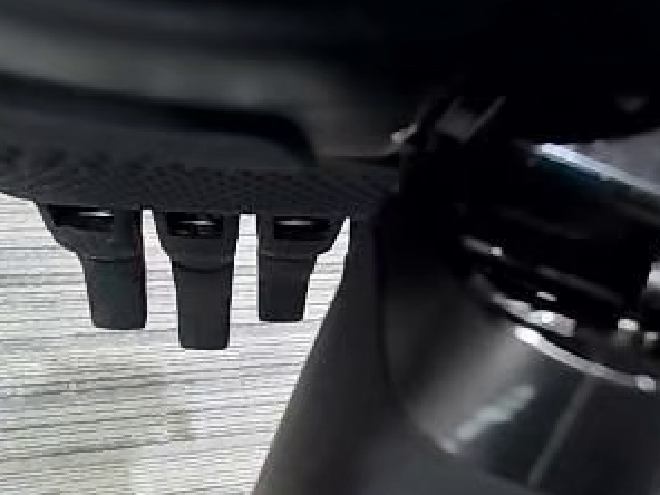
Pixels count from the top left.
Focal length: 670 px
### Is the spot at pixel (380, 398) at less than 5 cm from the camera? Yes or no?
no

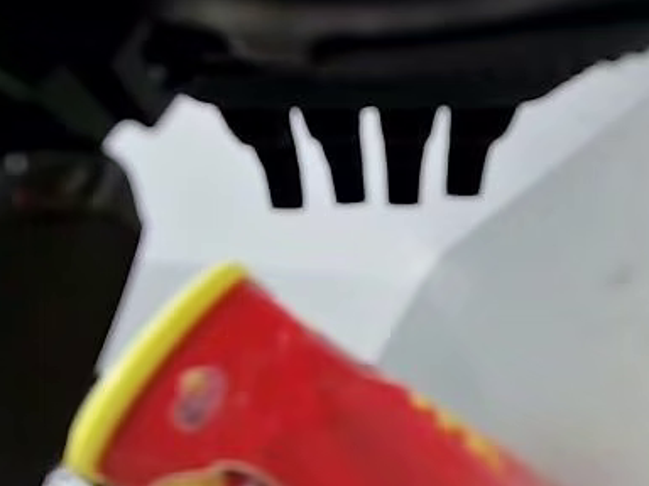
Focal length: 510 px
### Is the spot at pixel (102, 272) at less than 10 cm from the camera? Yes or no?
yes

